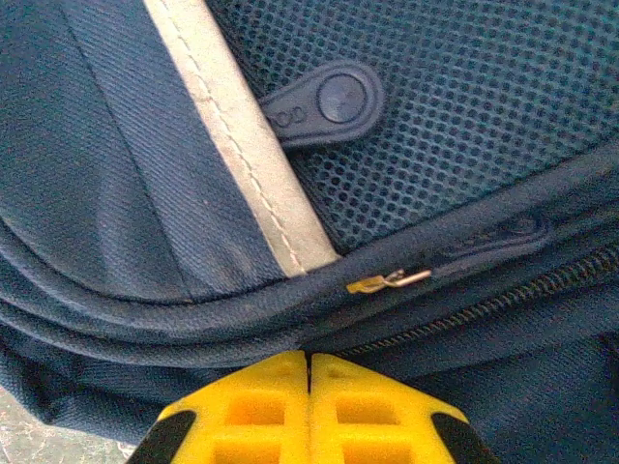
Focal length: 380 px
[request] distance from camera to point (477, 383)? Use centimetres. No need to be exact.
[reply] 10
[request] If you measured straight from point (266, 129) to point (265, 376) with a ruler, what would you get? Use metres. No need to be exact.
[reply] 0.05
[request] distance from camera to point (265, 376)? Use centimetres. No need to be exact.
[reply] 8
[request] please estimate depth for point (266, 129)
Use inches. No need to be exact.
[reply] 3
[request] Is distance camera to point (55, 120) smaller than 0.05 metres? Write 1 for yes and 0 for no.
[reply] 0
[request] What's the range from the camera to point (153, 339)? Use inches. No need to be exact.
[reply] 3
